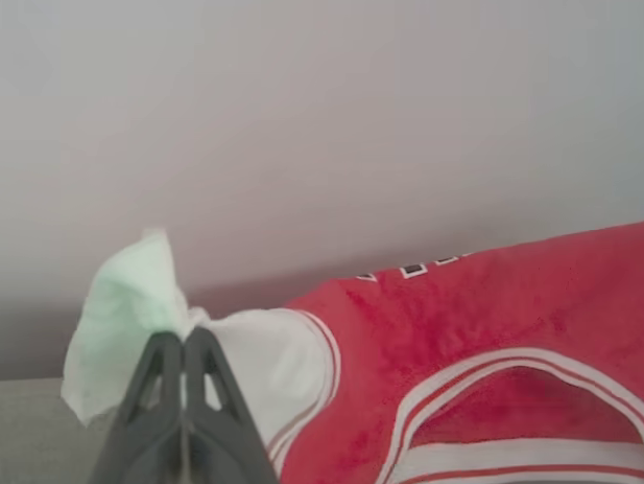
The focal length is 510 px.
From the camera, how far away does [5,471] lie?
0.684 feet

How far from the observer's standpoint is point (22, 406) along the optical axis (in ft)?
0.79

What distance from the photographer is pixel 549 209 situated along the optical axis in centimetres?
42.8

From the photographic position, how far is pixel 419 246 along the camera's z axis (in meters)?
0.41

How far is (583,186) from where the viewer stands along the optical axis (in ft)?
1.41

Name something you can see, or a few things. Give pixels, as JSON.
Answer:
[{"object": "jersey", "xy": [570, 344]}]

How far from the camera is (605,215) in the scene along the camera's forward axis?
45.6 cm

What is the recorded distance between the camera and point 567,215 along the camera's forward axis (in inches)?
17.30
